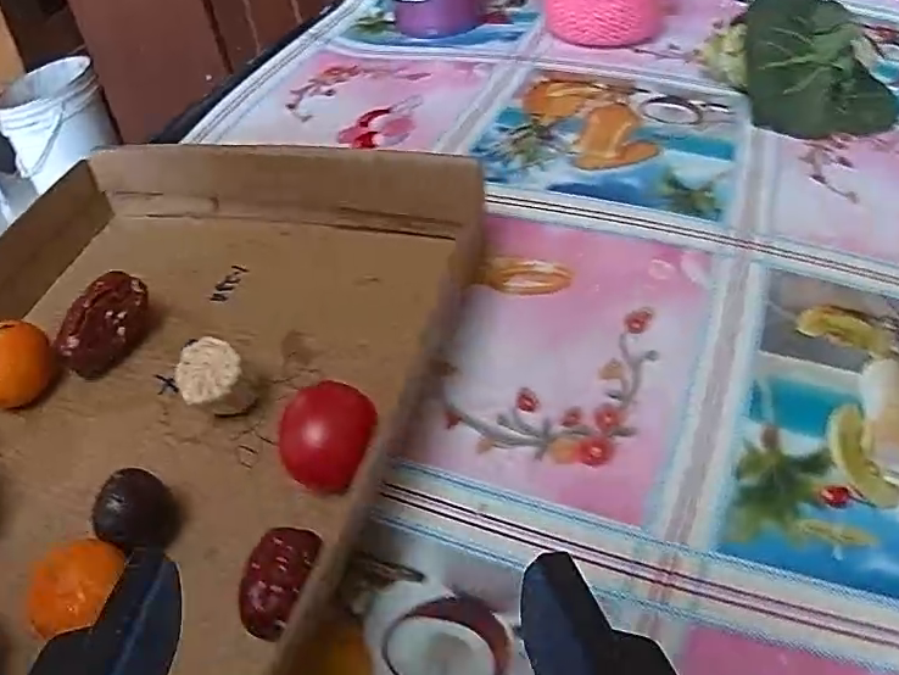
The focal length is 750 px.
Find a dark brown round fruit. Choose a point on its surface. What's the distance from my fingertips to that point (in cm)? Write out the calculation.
Where the fingertips would meet: at (353, 575), depth ≈ 12.9 cm
Dark brown round fruit: at (138, 515), depth ≈ 20.9 cm
Ahead = object depth − fingertip depth = 20.9 − 12.9 = 8.0 cm
Right of the fingertips ≈ -6.2 cm
Down from the fingertips ≈ 0.6 cm
Total distance = √(ahead² + right² + down²) = √(8.0² + (-6.2)² + 0.6²) = 10.1 cm
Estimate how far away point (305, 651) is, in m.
0.18
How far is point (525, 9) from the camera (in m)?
0.47
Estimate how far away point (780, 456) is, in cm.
20.1
